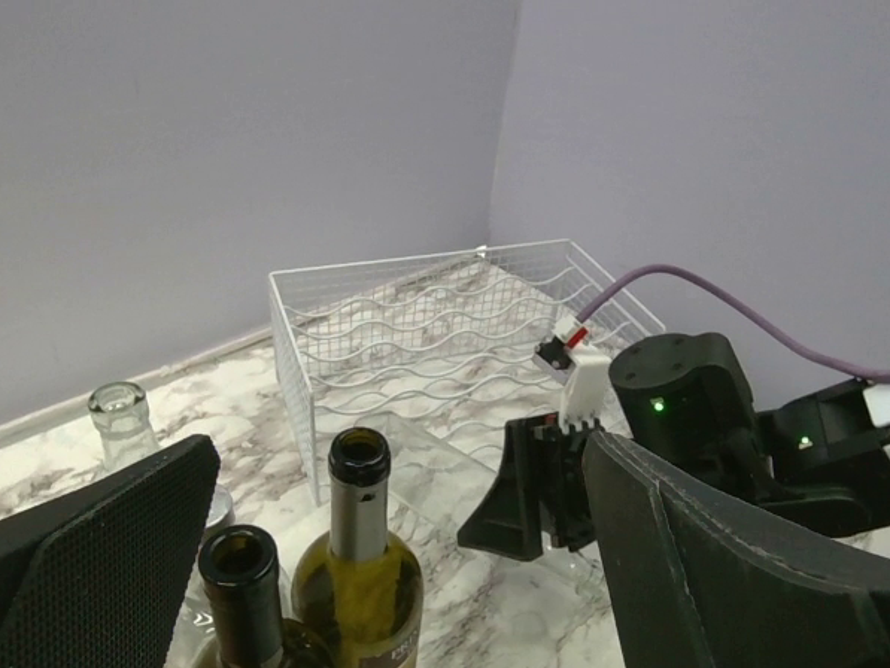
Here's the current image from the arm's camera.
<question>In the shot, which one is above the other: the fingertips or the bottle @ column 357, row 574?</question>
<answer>the fingertips</answer>
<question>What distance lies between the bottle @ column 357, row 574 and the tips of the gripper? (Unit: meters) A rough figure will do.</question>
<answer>about 0.20 m</answer>
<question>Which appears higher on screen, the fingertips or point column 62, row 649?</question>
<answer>the fingertips</answer>
